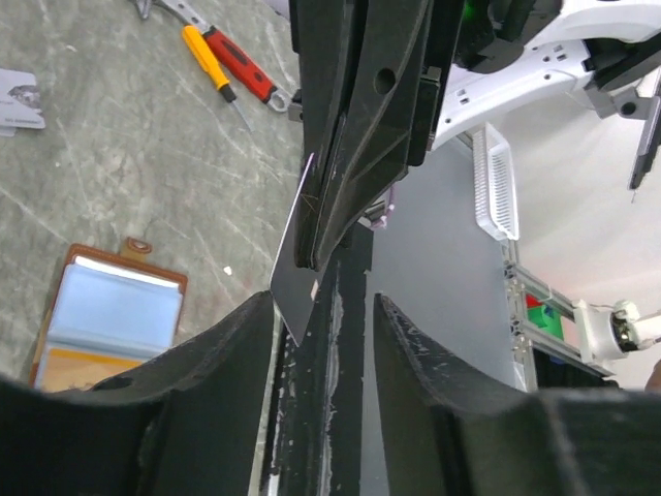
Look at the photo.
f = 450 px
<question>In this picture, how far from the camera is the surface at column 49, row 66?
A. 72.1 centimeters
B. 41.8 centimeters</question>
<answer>B</answer>
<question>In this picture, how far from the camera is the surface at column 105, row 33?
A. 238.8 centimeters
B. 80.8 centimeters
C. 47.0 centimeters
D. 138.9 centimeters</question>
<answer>C</answer>
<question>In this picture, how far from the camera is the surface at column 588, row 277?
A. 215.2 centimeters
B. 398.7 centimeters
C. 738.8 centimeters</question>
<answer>A</answer>
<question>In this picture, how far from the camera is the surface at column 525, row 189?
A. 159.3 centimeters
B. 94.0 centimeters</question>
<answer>A</answer>
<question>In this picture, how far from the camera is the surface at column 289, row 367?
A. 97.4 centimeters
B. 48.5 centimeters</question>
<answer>B</answer>
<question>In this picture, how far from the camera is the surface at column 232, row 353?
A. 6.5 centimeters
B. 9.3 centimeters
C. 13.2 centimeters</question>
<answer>B</answer>
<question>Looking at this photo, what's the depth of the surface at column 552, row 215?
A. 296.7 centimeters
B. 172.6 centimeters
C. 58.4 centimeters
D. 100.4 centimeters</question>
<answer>B</answer>
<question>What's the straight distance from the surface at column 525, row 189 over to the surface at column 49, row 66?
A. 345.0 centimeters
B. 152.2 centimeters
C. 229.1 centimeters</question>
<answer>B</answer>
